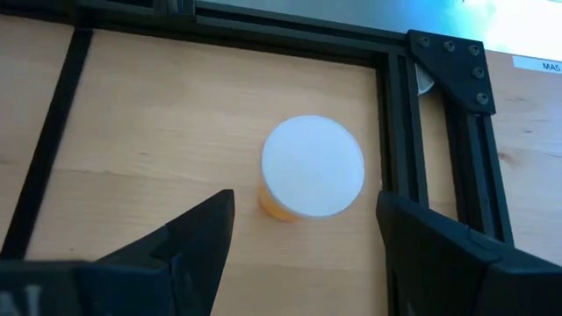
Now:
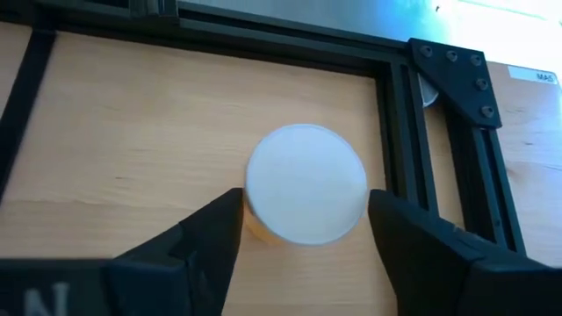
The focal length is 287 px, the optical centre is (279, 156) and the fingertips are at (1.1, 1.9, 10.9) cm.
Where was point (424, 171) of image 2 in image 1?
[416, 156]
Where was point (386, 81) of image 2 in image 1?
[385, 70]
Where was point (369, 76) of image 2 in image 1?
[370, 66]
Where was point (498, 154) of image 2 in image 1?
[490, 139]
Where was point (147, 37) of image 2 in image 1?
[168, 32]
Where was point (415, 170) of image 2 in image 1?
[407, 153]
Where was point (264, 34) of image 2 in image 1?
[273, 29]
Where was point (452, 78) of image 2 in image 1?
[448, 67]
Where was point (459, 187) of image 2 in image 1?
[453, 172]
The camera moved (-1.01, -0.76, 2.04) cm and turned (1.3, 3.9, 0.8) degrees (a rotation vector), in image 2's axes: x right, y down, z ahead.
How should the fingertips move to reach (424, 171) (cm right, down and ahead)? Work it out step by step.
In image 1: (416, 156)
Lens distortion: small
Corrected for the turn = (416, 156) rotated by (-1.3, -3.9, -0.8) degrees = (393, 161)
Shift in x = 393 - 424 = -31 px
Pixels from centre = 393 - 279 = 114 px
Depth = (focal length * move right - pixels from centre * move ahead) / shift = (287 * (-1.01) - 114 * 2.04) / (-31) = (-289.87 - 232.56) / (-31) = -522.43 / (-31) = 16.9 cm
Right of the camera = (x - centre x) * depth / focal length = (424 - 279) * 16.9 / 287 = 8.5 cm
Down from the camera = (y - centre y) * depth / focal length = (171 - 156) * 16.9 / 287 = 0.9 cm
From the fingertips = (right, down, depth) - fingertips = (8.5, 0.9, 16.9) - (1.1, 1.9, 10.9) = (7.4, -1.0, 6.0) cm
Between the fingers? no
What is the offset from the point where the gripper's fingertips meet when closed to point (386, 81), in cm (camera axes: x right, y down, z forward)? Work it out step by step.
In image 1: (385, 70)
Lens distortion: small
Corrected for the turn = (385, 70) rotated by (-1.3, -3.9, -0.8) degrees = (362, 78)
Shift in x = 362 - 386 = -24 px
Pixels from centre = 362 - 279 = 83 px
Depth = (focal length * move right - pixels from centre * move ahead) / shift = (287 * (-1.01) - 83 * 2.04) / (-24) = (-289.87 - 169.32) / (-24) = -459.19 / (-24) = 19.1 cm
Right of the camera = (x - centre x) * depth / focal length = (386 - 279) * 19.1 / 287 = 7.1 cm
Down from the camera = (y - centre y) * depth / focal length = (81 - 156) * 19.1 / 287 = -5.0 cm
From the fingertips = (right, down, depth) - fingertips = (7.1, -5.0, 19.1) - (1.1, 1.9, 10.9) = (6.0, -6.9, 8.2) cm
Between the fingers? no
